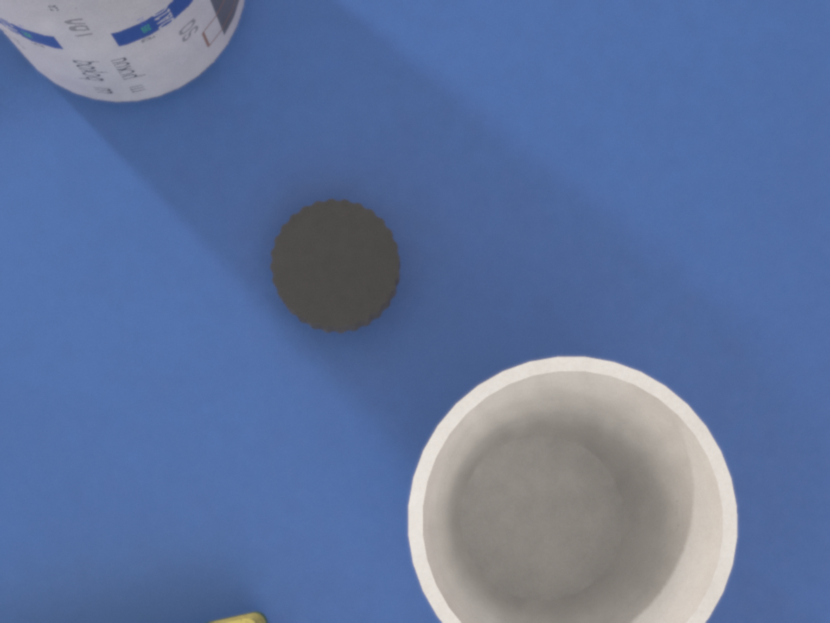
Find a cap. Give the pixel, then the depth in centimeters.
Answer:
(335, 266), 45.1 centimeters

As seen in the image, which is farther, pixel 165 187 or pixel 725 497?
pixel 165 187

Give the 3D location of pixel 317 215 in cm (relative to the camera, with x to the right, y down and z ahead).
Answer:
(-2.5, -2.5, 45.2)

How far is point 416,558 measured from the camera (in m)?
0.367

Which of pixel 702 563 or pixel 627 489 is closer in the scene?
pixel 702 563

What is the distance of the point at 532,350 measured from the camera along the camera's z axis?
18.27 inches

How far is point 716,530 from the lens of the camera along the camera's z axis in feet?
1.223

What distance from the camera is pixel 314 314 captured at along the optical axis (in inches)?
17.69

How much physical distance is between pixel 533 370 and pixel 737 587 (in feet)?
0.393

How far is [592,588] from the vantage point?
44.8cm

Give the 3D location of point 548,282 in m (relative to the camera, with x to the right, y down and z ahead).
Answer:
(0.036, -0.008, 0.466)

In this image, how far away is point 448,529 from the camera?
422 millimetres

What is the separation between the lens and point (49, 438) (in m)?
0.461

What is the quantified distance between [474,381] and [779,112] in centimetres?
11.0

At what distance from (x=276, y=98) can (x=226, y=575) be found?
128 mm

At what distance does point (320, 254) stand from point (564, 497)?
8.9 centimetres

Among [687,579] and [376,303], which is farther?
[376,303]

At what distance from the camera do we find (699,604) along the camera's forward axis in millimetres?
367
